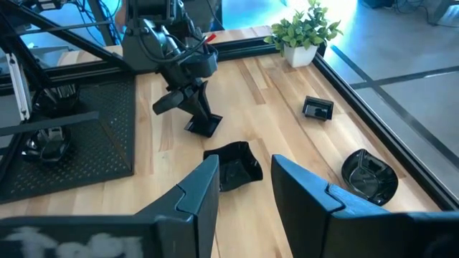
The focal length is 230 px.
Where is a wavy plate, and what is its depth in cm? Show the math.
Position in the image: (233, 168)
Endpoints: (226, 145), (240, 185)
Span in pixels = √((240 − 226)² + (185 − 145)²) = 42 px
Physical span ≈ 7.6 cm
Distance = focal length × physical span / span in pixels = 230 × 7.6 / 42 = 41.6 cm
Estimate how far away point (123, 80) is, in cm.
61.5
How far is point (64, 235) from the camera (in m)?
0.033
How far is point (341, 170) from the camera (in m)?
0.404
